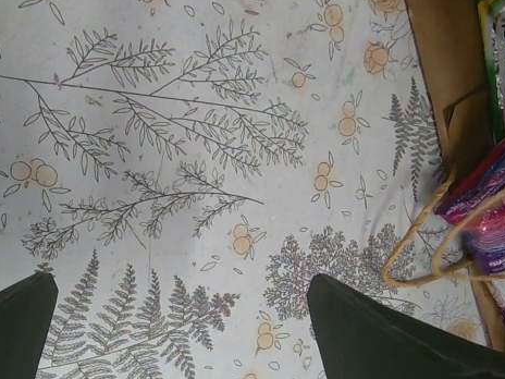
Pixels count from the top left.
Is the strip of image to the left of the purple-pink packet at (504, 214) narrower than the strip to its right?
no
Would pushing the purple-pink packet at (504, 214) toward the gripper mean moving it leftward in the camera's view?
yes
